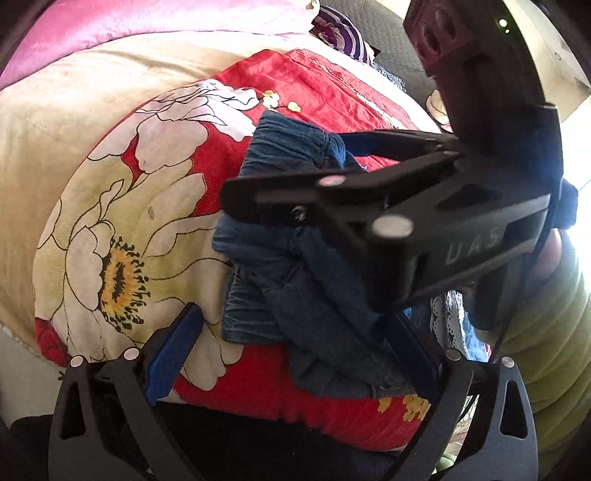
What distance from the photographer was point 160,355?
2.53 inches

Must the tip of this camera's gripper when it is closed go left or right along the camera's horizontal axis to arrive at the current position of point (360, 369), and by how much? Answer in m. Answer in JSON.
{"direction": "right", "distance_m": 0.035}

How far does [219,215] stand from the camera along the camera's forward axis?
111 mm

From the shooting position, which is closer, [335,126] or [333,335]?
[333,335]

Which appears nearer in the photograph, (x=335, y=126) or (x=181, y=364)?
(x=181, y=364)

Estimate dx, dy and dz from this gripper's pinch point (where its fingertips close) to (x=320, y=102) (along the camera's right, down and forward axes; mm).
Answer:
(35, -214, 116)

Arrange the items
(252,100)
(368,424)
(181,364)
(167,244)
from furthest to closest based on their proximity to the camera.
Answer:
(252,100), (368,424), (167,244), (181,364)

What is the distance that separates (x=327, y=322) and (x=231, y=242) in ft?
0.18

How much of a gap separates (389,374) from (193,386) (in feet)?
0.34

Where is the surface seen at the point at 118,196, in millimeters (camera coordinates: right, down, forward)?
(-99, -27, 98)

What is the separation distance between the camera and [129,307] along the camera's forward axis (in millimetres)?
85

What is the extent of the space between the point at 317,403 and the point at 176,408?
81 millimetres

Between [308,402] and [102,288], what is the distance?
127 millimetres

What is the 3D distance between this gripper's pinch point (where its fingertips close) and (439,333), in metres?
0.13

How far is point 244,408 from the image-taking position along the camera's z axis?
0.312ft

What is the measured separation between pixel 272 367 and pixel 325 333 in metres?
0.04

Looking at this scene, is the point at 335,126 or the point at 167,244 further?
the point at 335,126

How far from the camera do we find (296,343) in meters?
0.10

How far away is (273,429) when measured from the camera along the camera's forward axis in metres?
0.10

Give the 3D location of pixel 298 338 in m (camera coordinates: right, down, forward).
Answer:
(0.002, 0.043, 0.096)

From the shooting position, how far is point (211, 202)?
11.2cm

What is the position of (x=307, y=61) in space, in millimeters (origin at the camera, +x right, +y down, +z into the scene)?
(28, -354, 336)

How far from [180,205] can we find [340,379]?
0.12 metres

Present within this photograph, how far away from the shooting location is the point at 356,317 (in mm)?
94

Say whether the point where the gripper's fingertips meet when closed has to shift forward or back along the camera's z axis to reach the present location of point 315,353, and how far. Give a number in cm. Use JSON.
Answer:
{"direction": "back", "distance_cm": 3.2}

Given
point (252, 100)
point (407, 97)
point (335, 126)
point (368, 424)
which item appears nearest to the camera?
point (368, 424)

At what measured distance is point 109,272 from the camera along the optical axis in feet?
0.28
